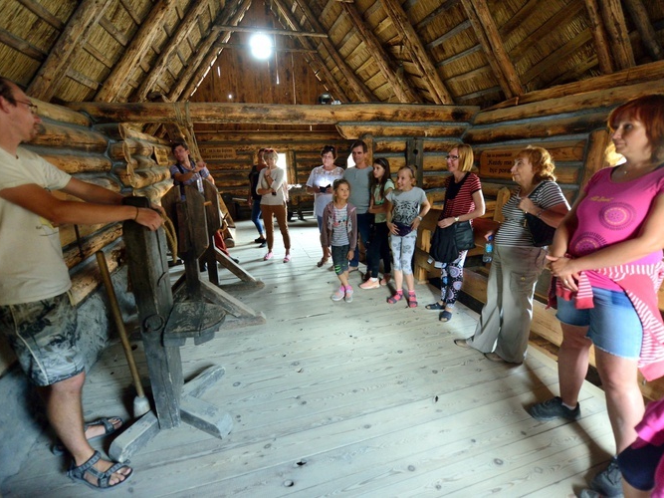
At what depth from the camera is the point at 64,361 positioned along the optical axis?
1687mm

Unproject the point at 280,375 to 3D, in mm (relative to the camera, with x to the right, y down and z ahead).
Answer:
(-482, 1165, 2788)

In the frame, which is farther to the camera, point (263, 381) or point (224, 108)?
point (224, 108)

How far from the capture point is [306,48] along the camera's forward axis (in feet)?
32.2

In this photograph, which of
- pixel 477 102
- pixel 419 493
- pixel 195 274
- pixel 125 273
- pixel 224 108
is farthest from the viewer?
pixel 477 102

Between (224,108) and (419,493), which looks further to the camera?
(224,108)

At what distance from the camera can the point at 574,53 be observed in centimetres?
444

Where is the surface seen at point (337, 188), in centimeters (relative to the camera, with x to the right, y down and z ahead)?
(7, -78, 395)

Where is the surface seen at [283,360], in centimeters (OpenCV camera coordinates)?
(-49, 110, 302)

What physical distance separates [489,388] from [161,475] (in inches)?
98.4

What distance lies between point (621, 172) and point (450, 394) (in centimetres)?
191

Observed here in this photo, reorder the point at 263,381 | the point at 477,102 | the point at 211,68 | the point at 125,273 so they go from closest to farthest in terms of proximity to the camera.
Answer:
1. the point at 263,381
2. the point at 125,273
3. the point at 477,102
4. the point at 211,68

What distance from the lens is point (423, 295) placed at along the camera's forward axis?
4.44 metres

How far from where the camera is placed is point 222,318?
1934 millimetres

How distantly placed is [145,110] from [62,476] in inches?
200

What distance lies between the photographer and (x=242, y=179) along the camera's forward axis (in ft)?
40.5

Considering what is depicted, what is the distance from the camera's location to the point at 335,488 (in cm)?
181

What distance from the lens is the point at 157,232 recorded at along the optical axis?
198 cm

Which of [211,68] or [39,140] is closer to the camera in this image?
[39,140]

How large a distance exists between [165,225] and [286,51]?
10.9 m

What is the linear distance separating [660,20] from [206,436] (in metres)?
6.18

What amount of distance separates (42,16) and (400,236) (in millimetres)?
4373

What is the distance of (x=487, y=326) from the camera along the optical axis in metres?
2.99
